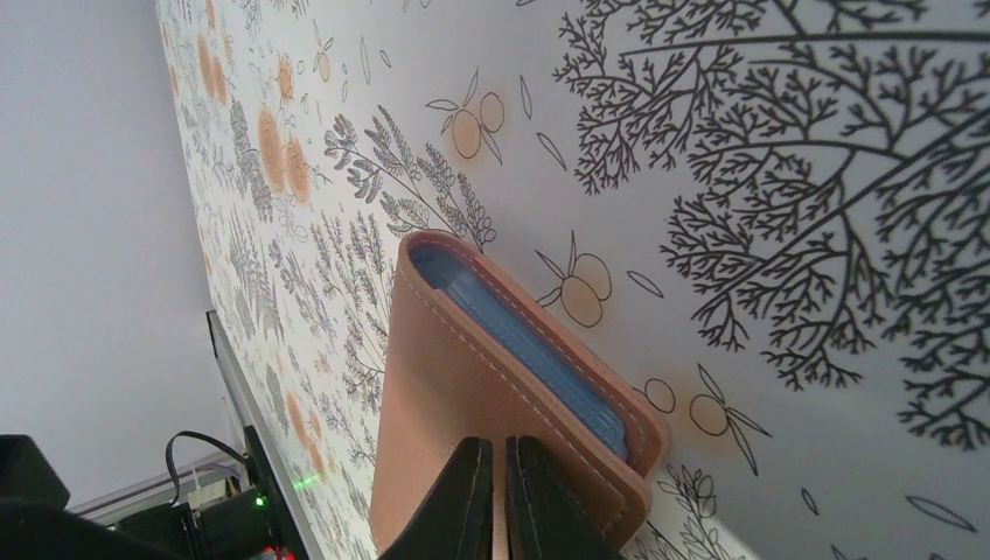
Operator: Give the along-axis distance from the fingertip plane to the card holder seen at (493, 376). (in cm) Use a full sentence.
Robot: To be level with the card holder seen at (493, 376), the gripper must still advance 0.8 centimeters.
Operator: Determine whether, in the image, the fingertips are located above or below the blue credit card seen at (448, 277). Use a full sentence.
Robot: In the image, the fingertips are below the blue credit card seen at (448, 277).
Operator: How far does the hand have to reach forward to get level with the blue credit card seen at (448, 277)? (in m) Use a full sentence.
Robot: Measured along the approach axis, the fingertips are short of the blue credit card seen at (448, 277) by 0.033 meters.
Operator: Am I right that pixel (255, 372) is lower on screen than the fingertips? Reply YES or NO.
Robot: NO.
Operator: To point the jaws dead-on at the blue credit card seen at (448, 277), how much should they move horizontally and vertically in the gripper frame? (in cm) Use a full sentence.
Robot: The in-plane displacement from the gripper axis to the blue credit card seen at (448, 277) amounts to 1.4 centimeters to the left and 2.4 centimeters up.
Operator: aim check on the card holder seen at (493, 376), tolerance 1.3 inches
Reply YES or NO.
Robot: YES.
